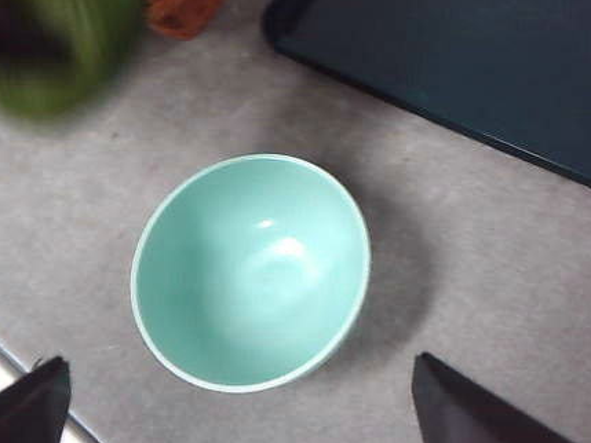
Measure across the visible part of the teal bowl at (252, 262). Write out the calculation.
True span ≈ 11.7 cm
Opposite edges: (132, 273), (368, 273)
Span in pixels = 368 - 132 = 236 px
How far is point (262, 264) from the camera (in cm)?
35.0
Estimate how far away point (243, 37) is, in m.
0.426
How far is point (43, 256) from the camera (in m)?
0.414
